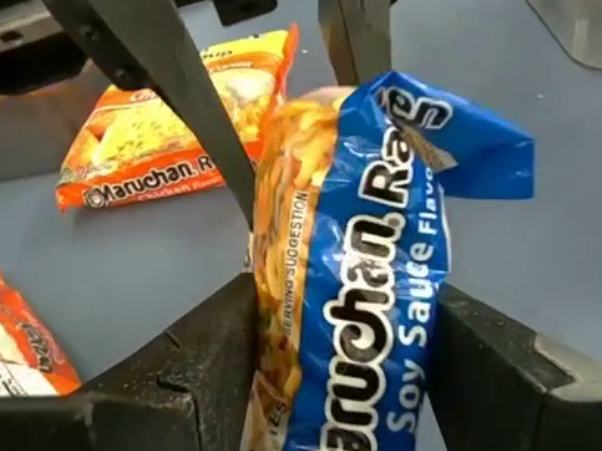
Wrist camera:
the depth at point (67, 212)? 27.1cm
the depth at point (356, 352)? 8.2cm
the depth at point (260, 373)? 9.3cm
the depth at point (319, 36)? 33.8cm
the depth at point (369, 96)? 8.8cm
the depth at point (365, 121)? 8.7cm
